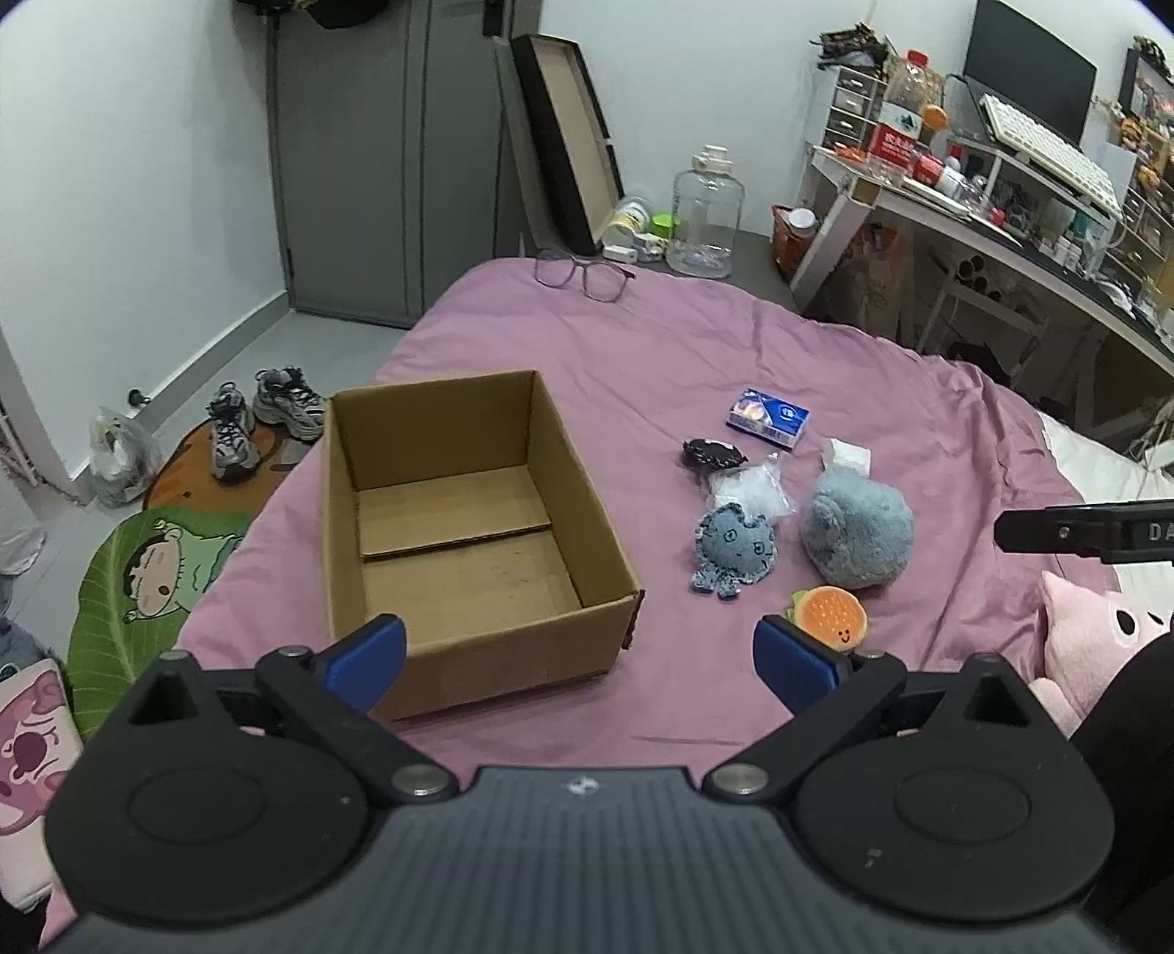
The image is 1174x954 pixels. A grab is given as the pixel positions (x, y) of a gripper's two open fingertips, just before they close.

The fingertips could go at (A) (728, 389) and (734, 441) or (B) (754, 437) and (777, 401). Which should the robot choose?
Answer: B

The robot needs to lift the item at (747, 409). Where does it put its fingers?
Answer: [[723, 409], [803, 449]]

